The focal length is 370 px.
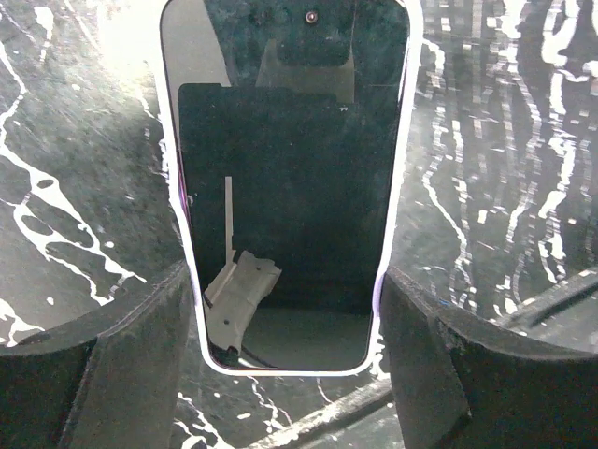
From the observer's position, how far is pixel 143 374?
0.300ft

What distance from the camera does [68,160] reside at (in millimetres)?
157

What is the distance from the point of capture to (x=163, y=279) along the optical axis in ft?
0.397

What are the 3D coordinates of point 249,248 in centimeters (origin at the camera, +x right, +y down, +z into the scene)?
(-1.6, 0.8, 13.9)

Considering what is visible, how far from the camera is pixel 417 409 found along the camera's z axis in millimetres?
101

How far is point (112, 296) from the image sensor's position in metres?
0.181

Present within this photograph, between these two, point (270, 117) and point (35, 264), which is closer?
point (270, 117)

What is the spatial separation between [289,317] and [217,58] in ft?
0.328

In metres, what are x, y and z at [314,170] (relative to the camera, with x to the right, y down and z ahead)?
(0.008, -0.020, 0.128)

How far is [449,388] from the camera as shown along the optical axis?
8.1 cm

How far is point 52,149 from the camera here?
154 mm

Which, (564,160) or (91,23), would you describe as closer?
(91,23)

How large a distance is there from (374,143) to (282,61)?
41mm

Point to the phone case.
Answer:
[280,371]

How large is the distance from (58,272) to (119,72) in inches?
3.76

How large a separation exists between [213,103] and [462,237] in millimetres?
189

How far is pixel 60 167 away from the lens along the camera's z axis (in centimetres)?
15.7

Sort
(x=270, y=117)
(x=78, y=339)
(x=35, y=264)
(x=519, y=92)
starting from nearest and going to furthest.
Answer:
(x=78, y=339) < (x=270, y=117) < (x=35, y=264) < (x=519, y=92)
